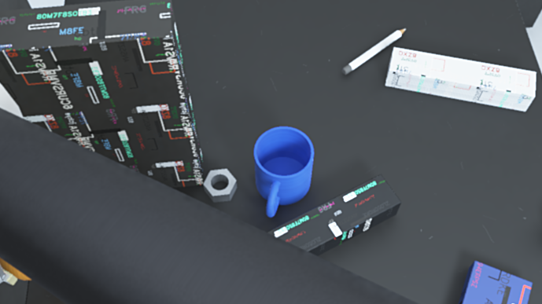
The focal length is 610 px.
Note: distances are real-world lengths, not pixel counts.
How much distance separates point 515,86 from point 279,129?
0.348m

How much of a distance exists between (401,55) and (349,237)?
11.40 inches

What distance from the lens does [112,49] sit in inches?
22.78

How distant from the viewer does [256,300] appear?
0.238m

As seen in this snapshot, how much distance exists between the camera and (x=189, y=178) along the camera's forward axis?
81.7cm

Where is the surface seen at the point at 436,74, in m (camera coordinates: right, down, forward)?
(0.236, -0.111, 0.884)

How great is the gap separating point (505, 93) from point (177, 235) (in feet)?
2.361

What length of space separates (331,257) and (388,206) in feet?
0.319

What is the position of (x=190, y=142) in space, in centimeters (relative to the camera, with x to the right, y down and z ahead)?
(-9.8, -1.1, 73.8)

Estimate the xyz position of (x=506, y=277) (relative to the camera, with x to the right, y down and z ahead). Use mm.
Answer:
(284, 152, 742)

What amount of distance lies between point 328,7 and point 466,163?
34.1 centimetres

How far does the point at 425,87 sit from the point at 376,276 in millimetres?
299

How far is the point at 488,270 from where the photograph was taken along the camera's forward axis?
29.40 inches

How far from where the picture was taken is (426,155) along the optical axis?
85.9 cm

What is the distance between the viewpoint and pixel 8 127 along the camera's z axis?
0.353 metres

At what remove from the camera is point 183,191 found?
83.2 centimetres

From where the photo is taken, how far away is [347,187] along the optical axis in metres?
0.834

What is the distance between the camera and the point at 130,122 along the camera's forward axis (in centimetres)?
68.7
